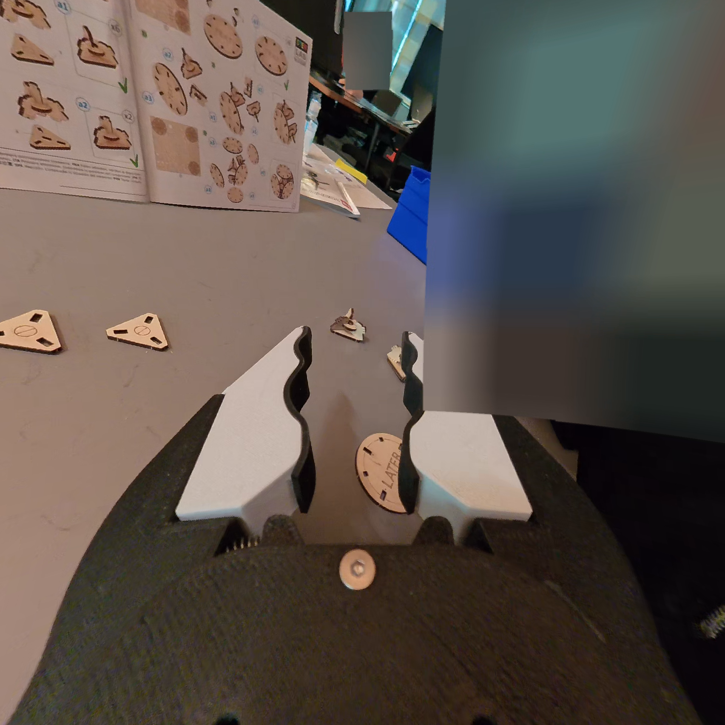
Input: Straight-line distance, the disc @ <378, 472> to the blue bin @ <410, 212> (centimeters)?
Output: About 43.4 cm apart.
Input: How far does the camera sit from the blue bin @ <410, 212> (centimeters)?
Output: 48.8 cm from the camera.
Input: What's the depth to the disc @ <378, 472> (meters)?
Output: The camera is 0.193 m from the disc @ <378, 472>.
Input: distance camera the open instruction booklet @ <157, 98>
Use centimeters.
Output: 24.2 cm, roughly.
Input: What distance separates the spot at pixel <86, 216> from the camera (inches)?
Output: Approximately 8.7 in.
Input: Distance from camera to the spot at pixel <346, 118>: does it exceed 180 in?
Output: nope
